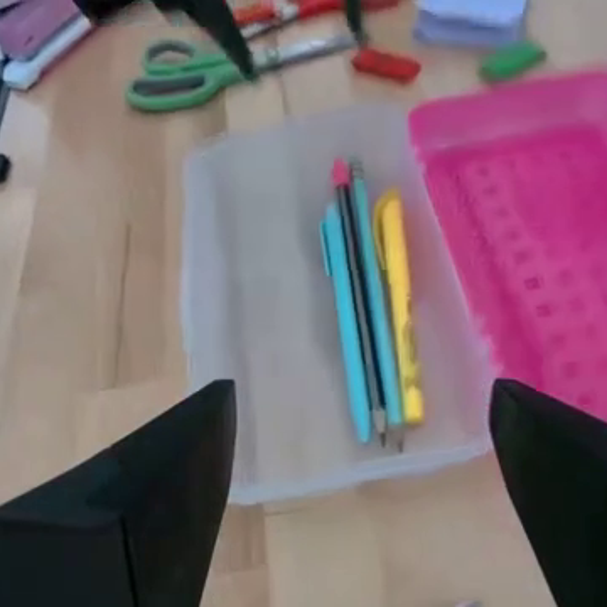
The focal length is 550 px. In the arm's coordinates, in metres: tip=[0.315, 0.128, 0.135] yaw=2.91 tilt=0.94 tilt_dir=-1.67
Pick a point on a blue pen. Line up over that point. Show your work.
Blue pen: at (334, 253)
Spot straight below the gripper: (396, 536)
Error right in the picture ~ -0.021 m
Error up in the picture ~ 0.146 m
Picture right, in the arm's axes = (cos(yaw), sin(yaw)) = (cos(2.91), sin(2.91)) = (-0.973, 0.230)
Picture up, in the arm's axes = (-sin(yaw), cos(yaw)) = (-0.230, -0.973)
Move = error right * picture right + error up * picture up = -0.021 * (-0.973, 0.230) + 0.146 * (-0.230, -0.973) = (-0.013, -0.147) m
Goal = tip + move = (0.315, 0.128) + (-0.013, -0.147) = (0.302, -0.019) m
Distance to move = sqrt((-0.013)**2 + (-0.147)**2) = 0.148 m
Lined up before the move (within 0.02 m)? 0.148 >= 0.02, so no
